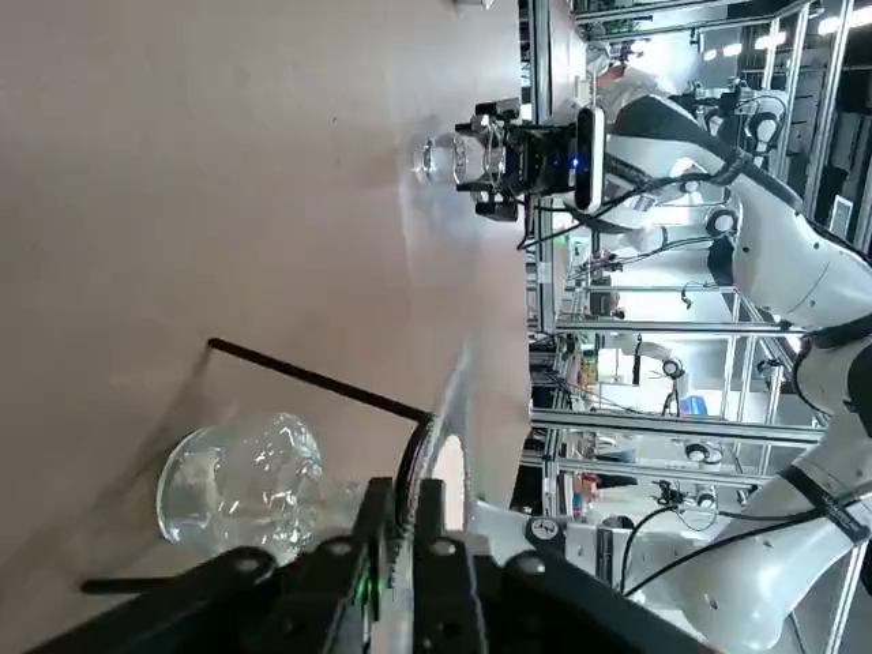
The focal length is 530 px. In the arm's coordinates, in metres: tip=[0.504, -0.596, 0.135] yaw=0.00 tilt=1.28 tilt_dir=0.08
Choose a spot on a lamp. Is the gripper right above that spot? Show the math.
Lamp: pixel (239, 483)
Going straight down, the gripper lands at: (70, 464)
Offset right in the picture ≈ 0.051 m
Offset up in the picture ≈ -0.020 m
Picture right, in the arm's axes = (cos(yaw), sin(yaw)) = (cos(0.00), sin(0.00)) = (1.000, 0.000)
Picture up, in the arm's axes = (-sin(yaw), cos(yaw)) = (0.000, 1.000)
Move = offset right × picture right + offset up × picture up = 0.051 × (1.000, 0.000) + (-0.020) × (0.000, 1.000) = (0.051, -0.020) m
Goal = tip + move = (0.504, -0.596) + (0.051, -0.020) = (0.555, -0.616) m
Distance to move = √(0.051² + (-0.020)²) = 0.055 m
Lined up (within 0.02 m)? 0.055 ≥ 0.02, so no
